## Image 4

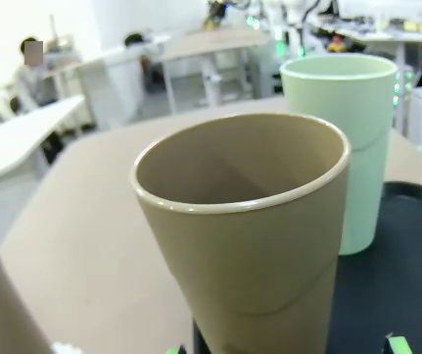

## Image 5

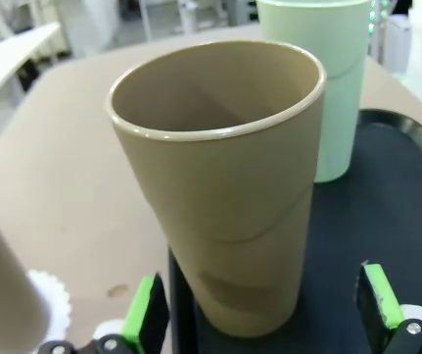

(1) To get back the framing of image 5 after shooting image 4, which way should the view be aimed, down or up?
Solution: down
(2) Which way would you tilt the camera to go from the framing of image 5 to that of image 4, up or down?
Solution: up
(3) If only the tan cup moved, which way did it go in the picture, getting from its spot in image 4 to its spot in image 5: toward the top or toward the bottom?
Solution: toward the top
